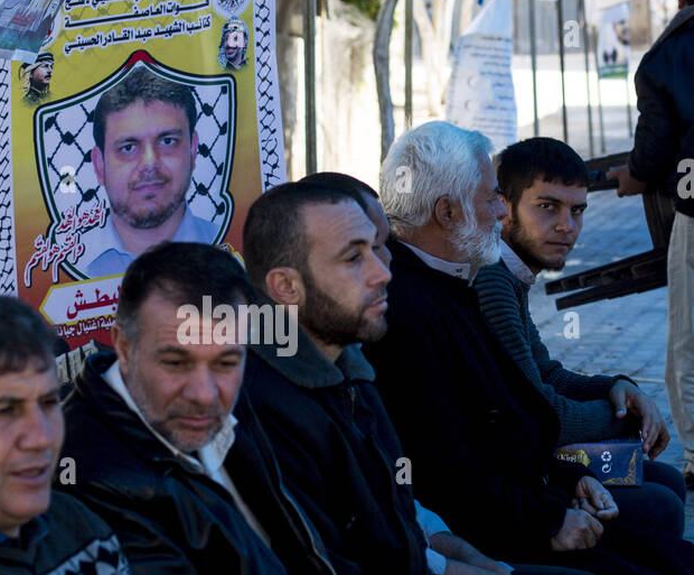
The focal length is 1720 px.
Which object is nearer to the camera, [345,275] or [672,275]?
[345,275]

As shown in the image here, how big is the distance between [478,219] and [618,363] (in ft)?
20.2

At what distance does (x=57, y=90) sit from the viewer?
465 centimetres

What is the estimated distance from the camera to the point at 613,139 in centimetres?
2767

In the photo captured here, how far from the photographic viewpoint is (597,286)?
25.2 feet

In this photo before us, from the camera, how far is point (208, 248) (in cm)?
329

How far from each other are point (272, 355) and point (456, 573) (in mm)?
780

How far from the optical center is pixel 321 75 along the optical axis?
50.8ft

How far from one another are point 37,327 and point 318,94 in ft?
42.3

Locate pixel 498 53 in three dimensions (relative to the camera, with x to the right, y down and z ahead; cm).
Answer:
(104, -161, 1207)

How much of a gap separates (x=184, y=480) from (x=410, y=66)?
30.3ft

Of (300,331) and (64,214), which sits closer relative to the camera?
(300,331)

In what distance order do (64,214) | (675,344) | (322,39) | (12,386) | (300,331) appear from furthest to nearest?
(322,39)
(675,344)
(64,214)
(300,331)
(12,386)

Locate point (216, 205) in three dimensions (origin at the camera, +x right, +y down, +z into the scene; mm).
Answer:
(-366, -229, 4834)

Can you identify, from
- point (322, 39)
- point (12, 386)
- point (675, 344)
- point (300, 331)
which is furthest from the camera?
point (322, 39)

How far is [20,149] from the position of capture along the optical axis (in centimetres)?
462

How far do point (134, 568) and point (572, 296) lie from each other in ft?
15.0

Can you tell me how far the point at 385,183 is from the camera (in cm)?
485

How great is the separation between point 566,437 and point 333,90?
11491 millimetres

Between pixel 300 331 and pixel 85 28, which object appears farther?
pixel 85 28

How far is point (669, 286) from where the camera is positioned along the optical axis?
25.3ft

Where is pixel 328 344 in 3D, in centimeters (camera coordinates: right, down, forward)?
(-4, 13, 395)

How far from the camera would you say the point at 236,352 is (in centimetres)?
322
